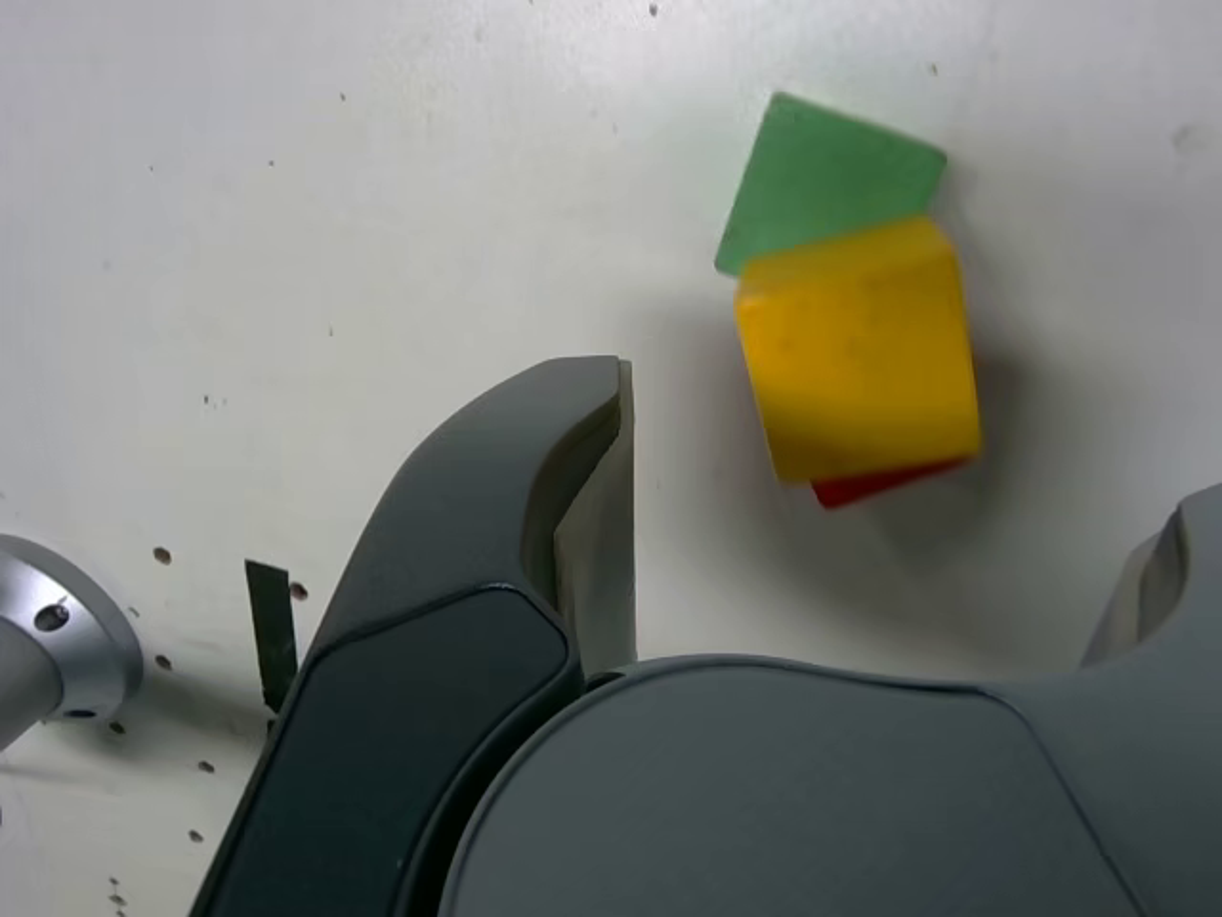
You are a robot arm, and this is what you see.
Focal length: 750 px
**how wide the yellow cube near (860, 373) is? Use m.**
0.046 m

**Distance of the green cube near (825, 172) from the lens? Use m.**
0.194 m

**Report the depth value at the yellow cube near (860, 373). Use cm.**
16.4 cm

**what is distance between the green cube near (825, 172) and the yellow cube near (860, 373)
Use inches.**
2.5 in

